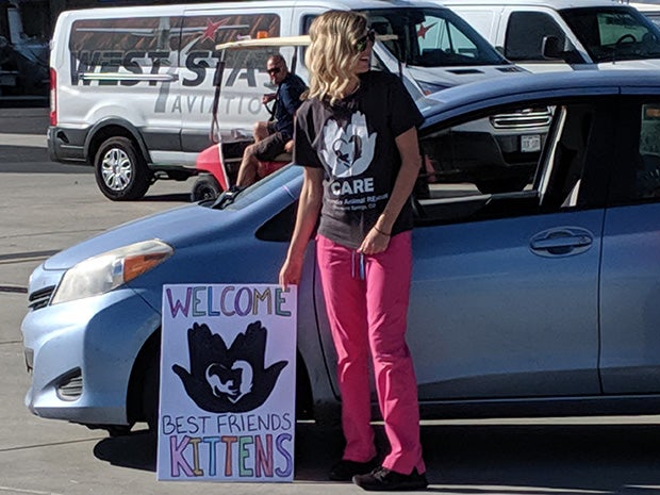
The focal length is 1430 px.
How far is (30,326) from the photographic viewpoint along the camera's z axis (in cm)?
609

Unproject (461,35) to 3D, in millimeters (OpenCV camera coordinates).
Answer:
(1476, -2378, 16022)

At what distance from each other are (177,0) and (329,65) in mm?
34689

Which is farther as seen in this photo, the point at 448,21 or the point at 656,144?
the point at 448,21

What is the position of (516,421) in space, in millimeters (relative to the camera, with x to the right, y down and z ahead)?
(902, 838, 6894)

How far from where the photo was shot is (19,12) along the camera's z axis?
4630 cm

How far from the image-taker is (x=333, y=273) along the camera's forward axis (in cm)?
554

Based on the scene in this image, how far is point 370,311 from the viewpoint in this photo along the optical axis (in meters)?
5.48

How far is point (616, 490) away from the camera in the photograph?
5.71 meters

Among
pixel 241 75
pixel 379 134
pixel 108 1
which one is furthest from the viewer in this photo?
pixel 108 1

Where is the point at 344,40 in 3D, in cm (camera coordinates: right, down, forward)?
(5, -78, 536)

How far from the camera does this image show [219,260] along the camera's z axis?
5.82 m

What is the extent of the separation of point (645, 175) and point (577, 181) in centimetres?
30

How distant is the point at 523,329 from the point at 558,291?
0.68 feet

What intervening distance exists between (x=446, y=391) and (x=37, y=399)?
67.5 inches

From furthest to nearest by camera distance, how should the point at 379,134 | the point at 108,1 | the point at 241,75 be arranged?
1. the point at 108,1
2. the point at 241,75
3. the point at 379,134

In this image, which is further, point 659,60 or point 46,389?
point 659,60

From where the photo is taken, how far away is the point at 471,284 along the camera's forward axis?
568cm

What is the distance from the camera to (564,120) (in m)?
6.31

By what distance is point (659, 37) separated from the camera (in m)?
18.2

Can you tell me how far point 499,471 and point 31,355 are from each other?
6.71 ft

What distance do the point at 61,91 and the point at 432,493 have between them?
476 inches
